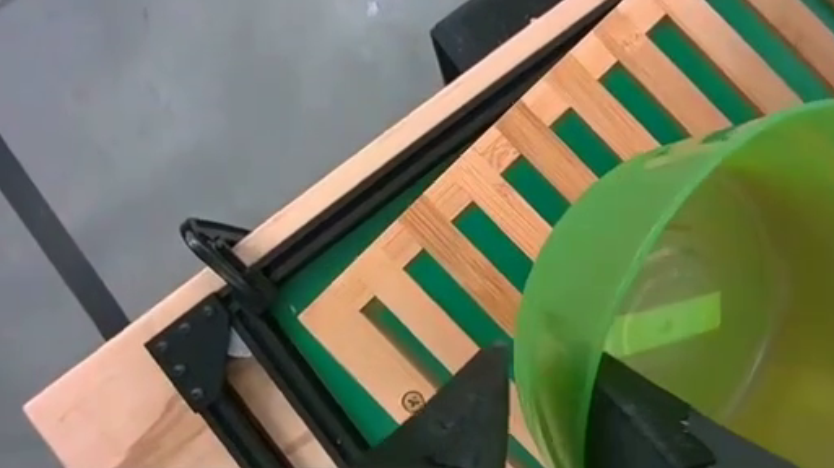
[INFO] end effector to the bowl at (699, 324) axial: 32 millimeters
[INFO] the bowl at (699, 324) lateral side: right
